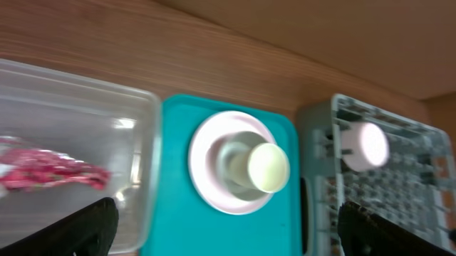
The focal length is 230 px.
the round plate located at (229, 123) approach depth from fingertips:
13.1in
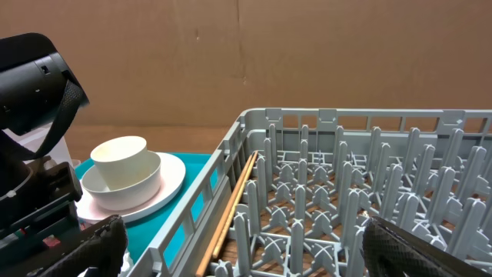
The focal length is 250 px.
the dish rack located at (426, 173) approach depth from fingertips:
8.1in
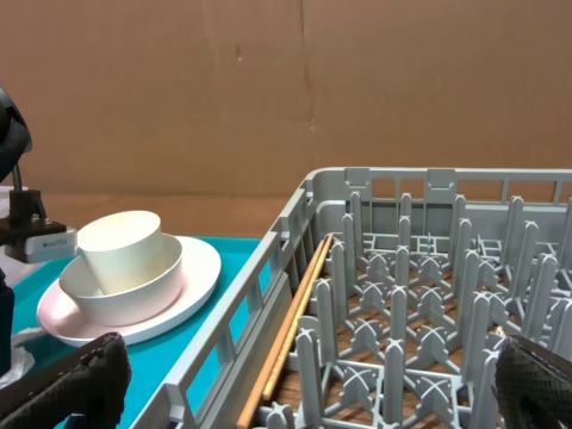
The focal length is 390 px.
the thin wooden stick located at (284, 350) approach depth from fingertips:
6.5in
